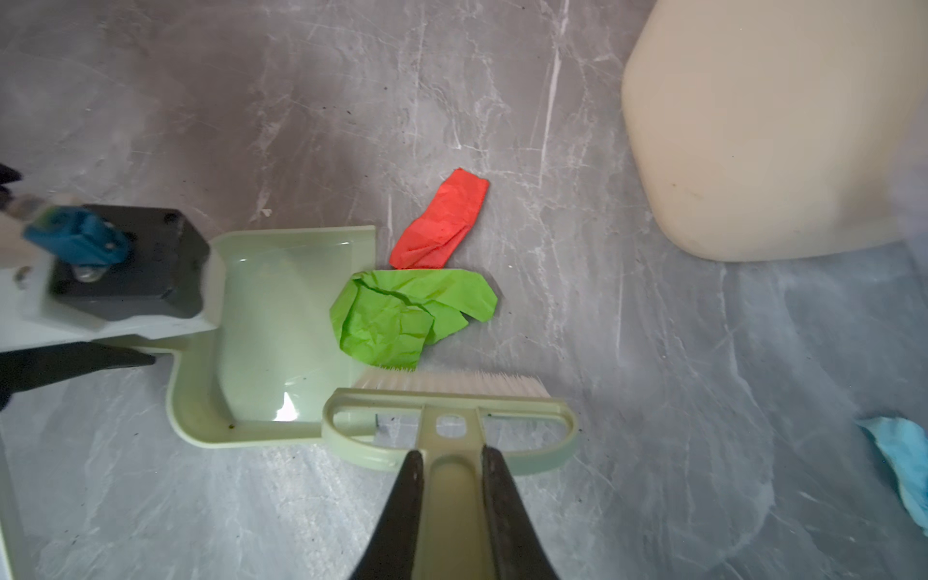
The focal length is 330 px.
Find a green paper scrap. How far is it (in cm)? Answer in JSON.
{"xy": [394, 311], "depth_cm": 21.5}
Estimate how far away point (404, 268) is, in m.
0.23
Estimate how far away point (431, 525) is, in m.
0.07
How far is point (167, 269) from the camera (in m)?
0.10
